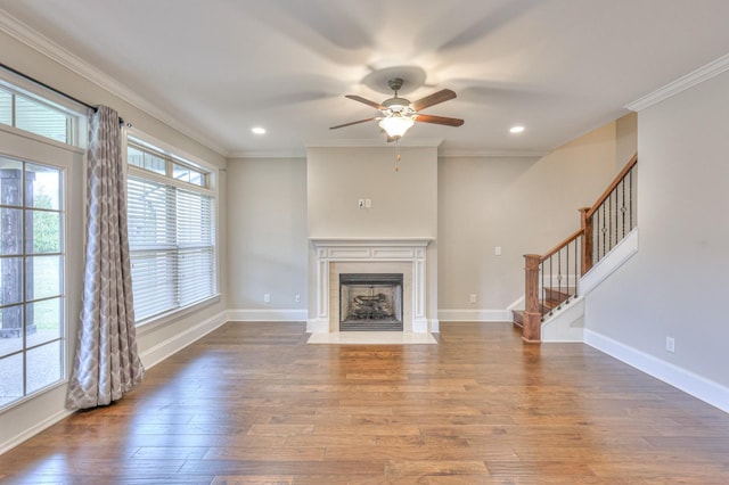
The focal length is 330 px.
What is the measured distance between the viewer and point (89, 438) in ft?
7.09

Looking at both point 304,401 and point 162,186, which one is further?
point 162,186

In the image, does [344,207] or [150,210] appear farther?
[344,207]

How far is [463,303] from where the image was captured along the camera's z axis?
5.17 metres

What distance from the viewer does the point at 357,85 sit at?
2871mm

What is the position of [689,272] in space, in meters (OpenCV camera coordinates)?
(2.76, 0.26, 2.77)

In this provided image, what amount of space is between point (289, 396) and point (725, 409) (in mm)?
3353

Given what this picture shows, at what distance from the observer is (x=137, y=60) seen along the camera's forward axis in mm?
2486

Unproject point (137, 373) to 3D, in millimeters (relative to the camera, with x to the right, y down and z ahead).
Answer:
(-1974, 1143, 2836)

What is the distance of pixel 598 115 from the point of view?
355 centimetres

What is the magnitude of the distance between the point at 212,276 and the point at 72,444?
9.44 ft

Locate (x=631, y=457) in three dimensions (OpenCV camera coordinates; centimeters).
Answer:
(161, 129, 197)

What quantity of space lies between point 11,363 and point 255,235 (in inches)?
129

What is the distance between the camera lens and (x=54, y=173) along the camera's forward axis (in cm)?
237

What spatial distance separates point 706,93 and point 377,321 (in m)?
4.05

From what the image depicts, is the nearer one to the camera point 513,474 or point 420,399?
point 513,474

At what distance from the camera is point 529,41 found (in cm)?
223

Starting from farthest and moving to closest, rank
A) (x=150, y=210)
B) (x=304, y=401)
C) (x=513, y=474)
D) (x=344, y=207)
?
(x=344, y=207) → (x=150, y=210) → (x=304, y=401) → (x=513, y=474)

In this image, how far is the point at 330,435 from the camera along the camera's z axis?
2193 millimetres

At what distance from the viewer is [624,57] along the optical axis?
2434 mm

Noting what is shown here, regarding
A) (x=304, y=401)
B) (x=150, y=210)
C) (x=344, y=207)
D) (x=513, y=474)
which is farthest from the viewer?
(x=344, y=207)

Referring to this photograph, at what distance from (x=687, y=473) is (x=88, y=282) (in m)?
4.12

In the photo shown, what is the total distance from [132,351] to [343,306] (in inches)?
101
